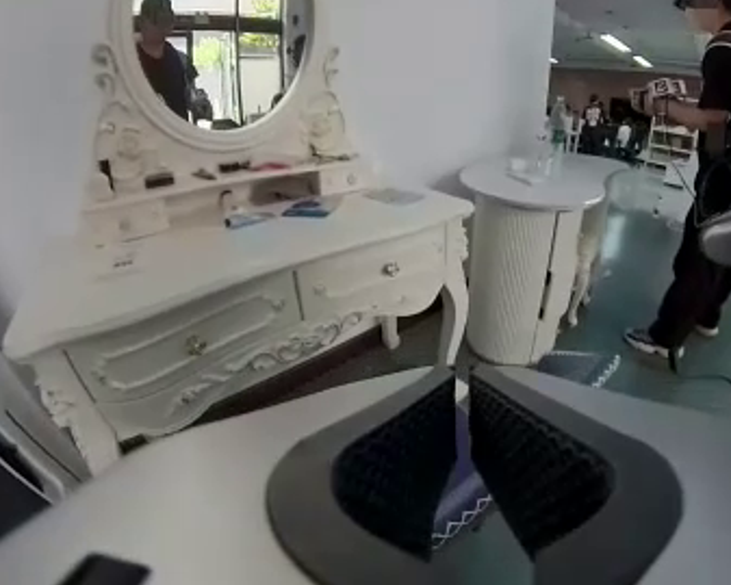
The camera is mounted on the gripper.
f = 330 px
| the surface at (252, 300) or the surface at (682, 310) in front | The surface at (252, 300). |
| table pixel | (244, 302) |
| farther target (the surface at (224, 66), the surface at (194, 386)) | The surface at (224, 66). |
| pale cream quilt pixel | Not in the image. |
